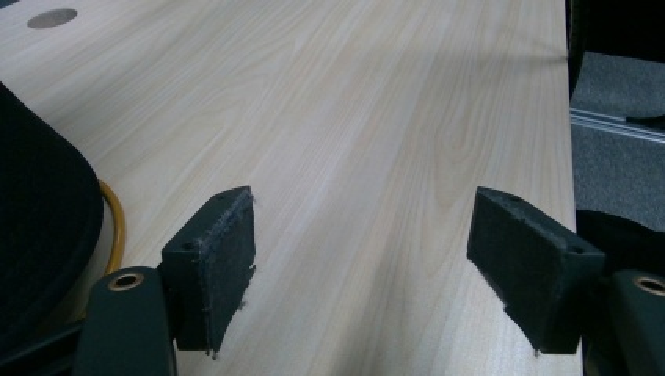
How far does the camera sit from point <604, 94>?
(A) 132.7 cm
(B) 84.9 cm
(A)
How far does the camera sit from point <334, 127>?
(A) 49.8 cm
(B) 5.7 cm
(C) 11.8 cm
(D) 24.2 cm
(D)
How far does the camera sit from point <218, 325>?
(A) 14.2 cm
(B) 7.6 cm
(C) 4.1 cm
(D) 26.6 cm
(B)
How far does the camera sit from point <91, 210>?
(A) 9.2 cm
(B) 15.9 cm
(B)
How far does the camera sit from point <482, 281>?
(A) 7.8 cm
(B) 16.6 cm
(B)
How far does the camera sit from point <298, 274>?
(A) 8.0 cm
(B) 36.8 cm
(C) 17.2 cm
(C)
